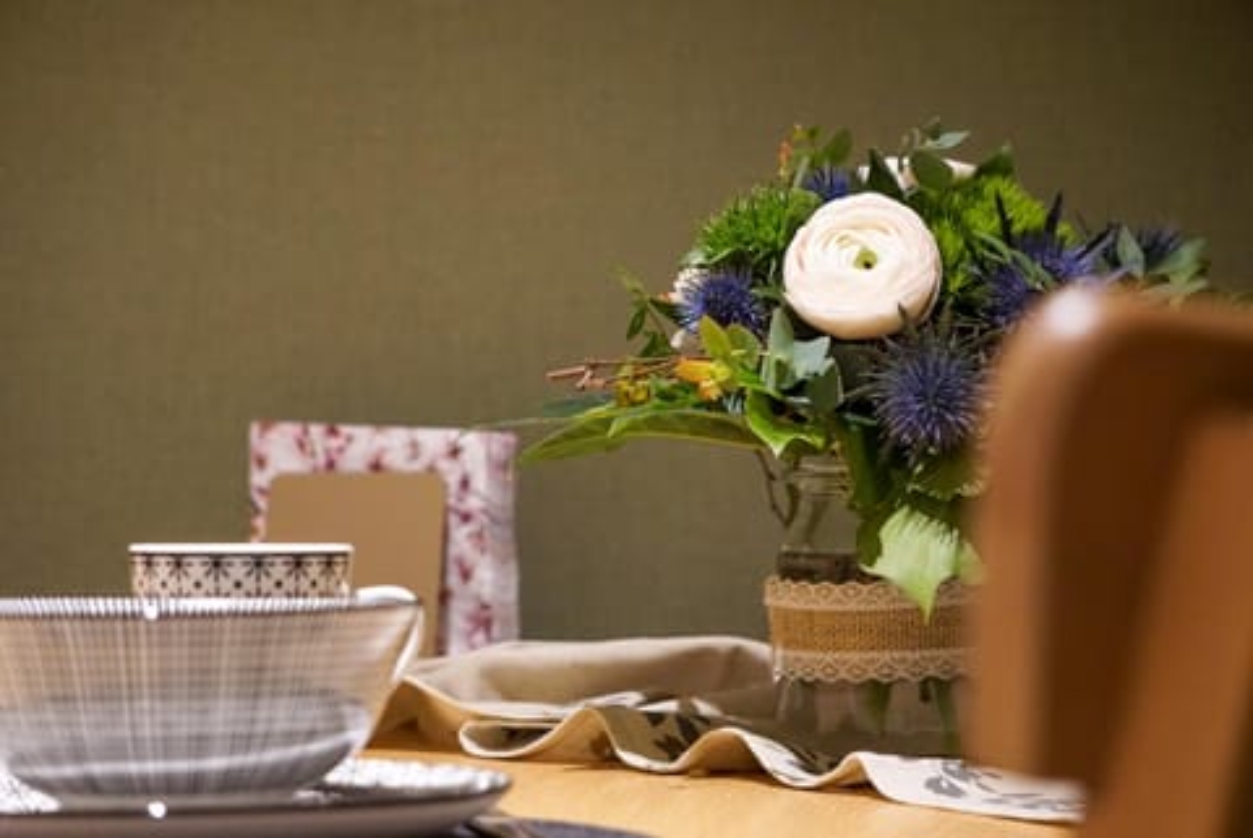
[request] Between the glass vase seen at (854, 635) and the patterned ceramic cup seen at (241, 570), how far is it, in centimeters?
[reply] 38.1 centimeters.
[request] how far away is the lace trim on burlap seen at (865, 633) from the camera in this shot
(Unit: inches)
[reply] 62.1 inches.
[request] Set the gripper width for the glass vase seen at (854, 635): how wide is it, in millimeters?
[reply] 96 millimeters.
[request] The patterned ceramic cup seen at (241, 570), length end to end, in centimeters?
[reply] 8.5 centimeters.
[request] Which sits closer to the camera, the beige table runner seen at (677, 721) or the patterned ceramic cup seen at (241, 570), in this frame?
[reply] The patterned ceramic cup.
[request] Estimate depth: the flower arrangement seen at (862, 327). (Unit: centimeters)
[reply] 157.5 centimeters.
